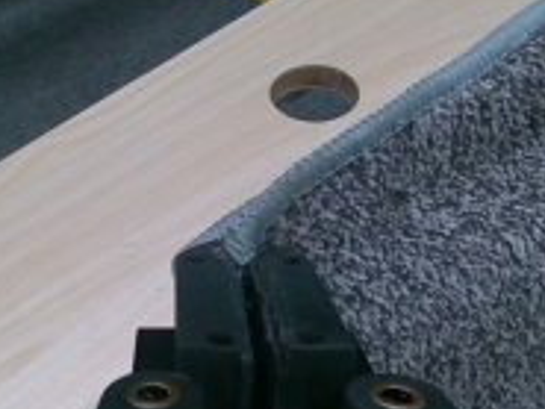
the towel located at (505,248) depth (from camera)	120 mm.
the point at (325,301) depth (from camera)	86 mm.
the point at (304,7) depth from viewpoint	439 mm.
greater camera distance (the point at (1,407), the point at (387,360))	The point at (1,407).
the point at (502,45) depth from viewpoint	132 mm.
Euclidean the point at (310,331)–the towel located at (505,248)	55 mm.
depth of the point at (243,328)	82 mm.
